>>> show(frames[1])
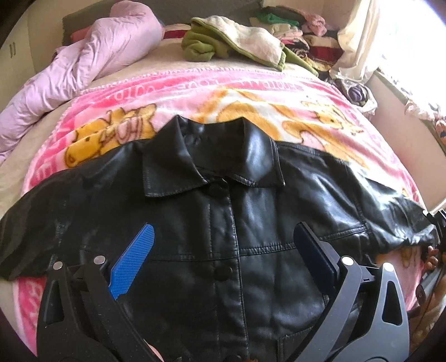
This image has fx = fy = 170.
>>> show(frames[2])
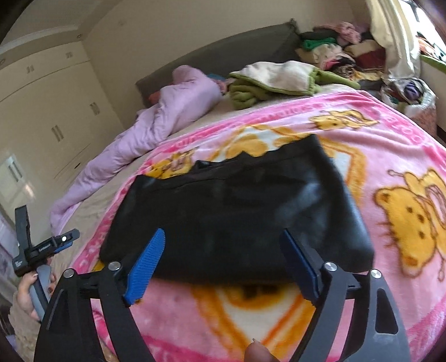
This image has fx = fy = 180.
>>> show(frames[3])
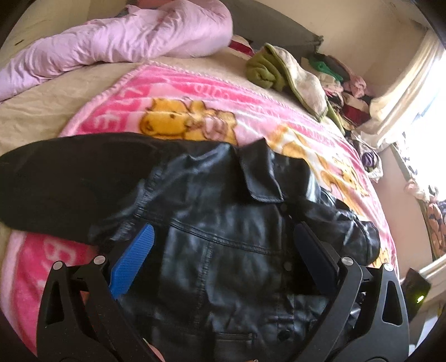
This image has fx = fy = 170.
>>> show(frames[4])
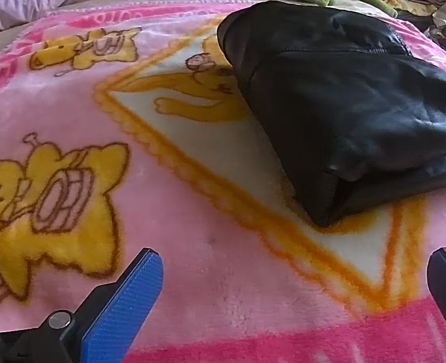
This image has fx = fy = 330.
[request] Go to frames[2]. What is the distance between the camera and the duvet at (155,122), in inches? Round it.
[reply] 36
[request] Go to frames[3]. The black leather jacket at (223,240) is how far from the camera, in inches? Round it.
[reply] 8
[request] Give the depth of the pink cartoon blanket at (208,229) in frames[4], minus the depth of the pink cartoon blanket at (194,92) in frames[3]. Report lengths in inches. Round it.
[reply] -6
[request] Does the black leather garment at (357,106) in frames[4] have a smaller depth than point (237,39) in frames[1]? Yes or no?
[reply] Yes
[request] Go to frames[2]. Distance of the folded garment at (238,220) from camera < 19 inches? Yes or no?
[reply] Yes
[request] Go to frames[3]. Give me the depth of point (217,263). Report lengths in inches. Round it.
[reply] 7
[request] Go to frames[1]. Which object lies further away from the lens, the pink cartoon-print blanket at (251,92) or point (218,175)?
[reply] pink cartoon-print blanket at (251,92)
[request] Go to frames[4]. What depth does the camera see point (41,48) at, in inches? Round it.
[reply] 20
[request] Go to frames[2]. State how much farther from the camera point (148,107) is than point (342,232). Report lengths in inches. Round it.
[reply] 77
